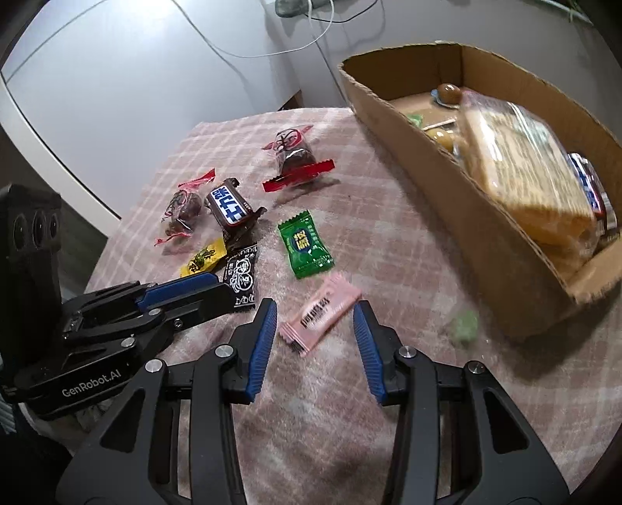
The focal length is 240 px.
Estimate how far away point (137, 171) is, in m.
0.329
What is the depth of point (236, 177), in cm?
22.8
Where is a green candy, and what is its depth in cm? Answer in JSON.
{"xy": [310, 258], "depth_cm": 14.5}
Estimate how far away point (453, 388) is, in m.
0.060
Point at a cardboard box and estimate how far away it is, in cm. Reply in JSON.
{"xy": [508, 293], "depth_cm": 7.3}
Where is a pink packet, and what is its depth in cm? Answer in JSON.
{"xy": [335, 295], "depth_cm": 12.8}
